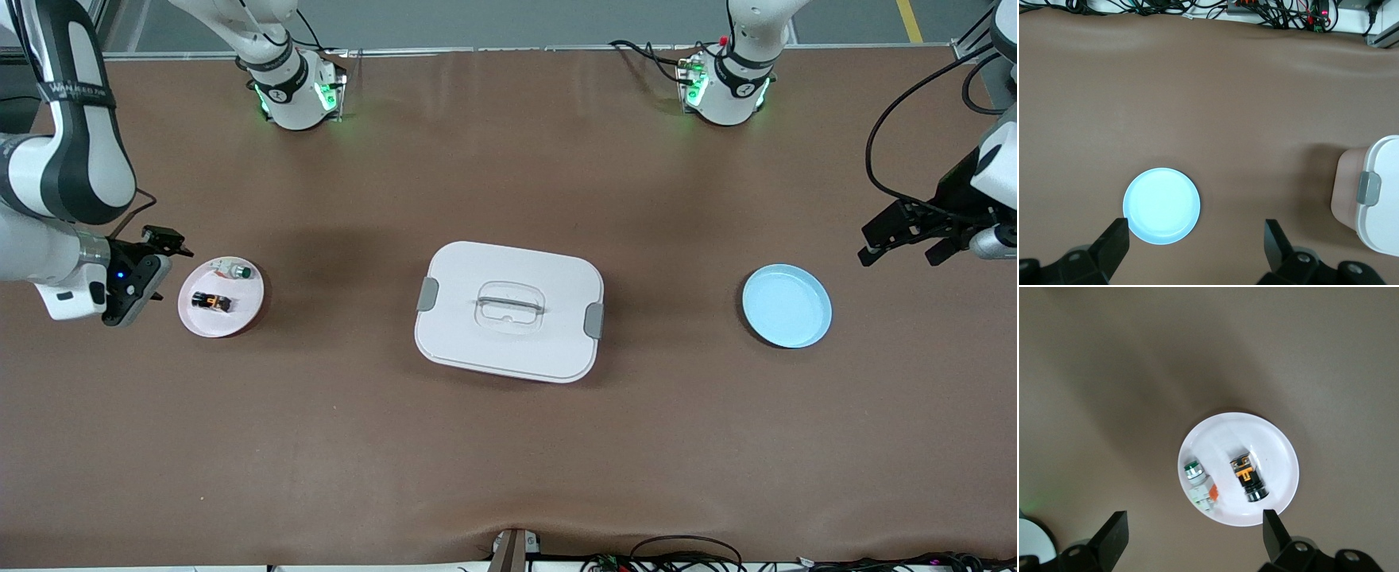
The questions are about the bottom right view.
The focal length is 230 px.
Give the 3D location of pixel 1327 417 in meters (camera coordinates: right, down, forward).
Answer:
(0.163, -0.018, 0.321)

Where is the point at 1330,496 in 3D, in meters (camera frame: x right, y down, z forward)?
(0.180, 0.099, 0.342)

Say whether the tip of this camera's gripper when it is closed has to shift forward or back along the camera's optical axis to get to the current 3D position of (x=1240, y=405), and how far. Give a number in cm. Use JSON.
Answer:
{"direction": "forward", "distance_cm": 18.2}

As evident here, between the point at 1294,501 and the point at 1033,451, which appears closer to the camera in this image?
the point at 1294,501

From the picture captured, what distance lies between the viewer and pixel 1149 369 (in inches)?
14.44

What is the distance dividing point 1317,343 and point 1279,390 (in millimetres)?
77

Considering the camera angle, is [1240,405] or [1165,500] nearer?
[1240,405]

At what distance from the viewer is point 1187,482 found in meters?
0.37

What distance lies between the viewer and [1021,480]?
487mm

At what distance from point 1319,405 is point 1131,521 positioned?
388 mm

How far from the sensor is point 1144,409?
384 mm

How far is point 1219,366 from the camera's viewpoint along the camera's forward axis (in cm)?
34.1

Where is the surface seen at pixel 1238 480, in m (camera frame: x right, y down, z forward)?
(0.042, 0.073, 0.337)

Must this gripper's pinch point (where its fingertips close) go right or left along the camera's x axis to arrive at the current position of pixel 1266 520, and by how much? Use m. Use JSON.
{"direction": "right", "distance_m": 0.044}

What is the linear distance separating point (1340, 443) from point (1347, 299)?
187mm

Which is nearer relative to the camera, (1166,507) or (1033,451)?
(1166,507)

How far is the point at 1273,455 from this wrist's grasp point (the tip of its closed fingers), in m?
0.21

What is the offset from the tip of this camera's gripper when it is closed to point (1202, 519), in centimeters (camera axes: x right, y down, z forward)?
(-0.4, 9.7, 23.9)

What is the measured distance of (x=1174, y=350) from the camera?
1.153ft

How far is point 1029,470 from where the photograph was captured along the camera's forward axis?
0.48 m

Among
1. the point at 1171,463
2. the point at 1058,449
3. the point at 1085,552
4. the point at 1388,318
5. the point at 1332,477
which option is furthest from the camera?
the point at 1058,449

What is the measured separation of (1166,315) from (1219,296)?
0.08 meters

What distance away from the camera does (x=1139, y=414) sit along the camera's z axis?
0.39 meters

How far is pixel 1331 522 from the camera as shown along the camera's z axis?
1.148ft

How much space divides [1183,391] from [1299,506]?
0.836 feet

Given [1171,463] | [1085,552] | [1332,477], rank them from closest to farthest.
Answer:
[1085,552], [1332,477], [1171,463]

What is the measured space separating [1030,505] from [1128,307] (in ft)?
1.52
